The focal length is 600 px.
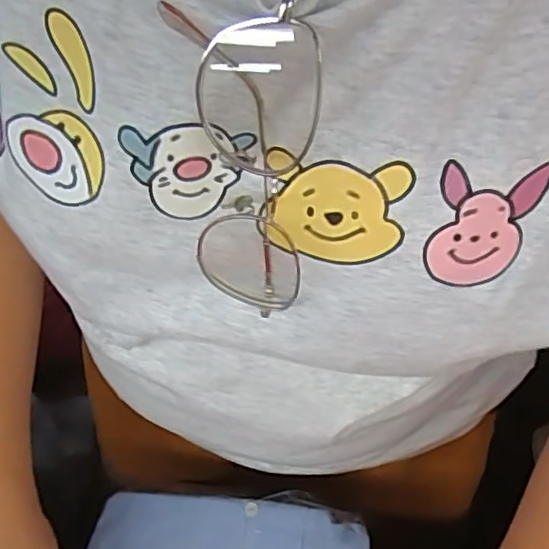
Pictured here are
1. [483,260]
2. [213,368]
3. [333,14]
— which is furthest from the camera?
[213,368]

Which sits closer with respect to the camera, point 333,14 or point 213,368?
point 333,14

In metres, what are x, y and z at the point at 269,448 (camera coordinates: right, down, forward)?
(-0.003, 0.110, 0.386)

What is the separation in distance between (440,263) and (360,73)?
0.261 ft

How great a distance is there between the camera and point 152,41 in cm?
21.5

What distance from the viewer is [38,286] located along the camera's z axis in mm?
441

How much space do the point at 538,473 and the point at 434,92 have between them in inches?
9.36

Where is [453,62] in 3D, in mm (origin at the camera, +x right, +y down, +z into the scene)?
(59, -69, 194)

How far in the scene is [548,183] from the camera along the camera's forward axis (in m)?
0.219

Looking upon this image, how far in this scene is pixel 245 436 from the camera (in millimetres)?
379

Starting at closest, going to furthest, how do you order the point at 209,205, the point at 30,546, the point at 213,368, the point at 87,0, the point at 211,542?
1. the point at 87,0
2. the point at 209,205
3. the point at 213,368
4. the point at 30,546
5. the point at 211,542

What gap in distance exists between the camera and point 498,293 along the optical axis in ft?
0.804

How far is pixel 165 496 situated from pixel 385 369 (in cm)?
26.3

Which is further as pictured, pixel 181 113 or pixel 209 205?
pixel 209 205

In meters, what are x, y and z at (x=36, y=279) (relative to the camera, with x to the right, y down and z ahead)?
(-0.171, 0.003, 0.435)

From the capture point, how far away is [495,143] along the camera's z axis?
0.211 metres

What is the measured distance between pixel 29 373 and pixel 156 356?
130 mm

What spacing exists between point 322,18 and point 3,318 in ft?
1.039

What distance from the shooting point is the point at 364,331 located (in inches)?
10.52

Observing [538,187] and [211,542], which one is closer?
[538,187]

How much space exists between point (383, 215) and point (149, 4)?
0.114 meters

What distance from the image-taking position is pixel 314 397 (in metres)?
0.339

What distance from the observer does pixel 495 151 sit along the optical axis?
0.211 meters
